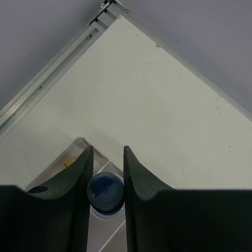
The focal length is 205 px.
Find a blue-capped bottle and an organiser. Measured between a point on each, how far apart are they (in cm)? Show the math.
Blue-capped bottle: at (105, 191), depth ≈ 10.7 cm
Organiser: at (72, 155), depth ≈ 28.9 cm
Offset across the image ≈ 5.9 cm
Depth offset = 28.9 - 10.7 = 18.2 cm
Straight-line distance = √(offset across the image² + depth offset²) = √(5.9² + 18.2²) = 19.1 cm
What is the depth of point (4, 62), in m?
0.275
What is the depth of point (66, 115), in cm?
32.6
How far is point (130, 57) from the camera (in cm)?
37.0
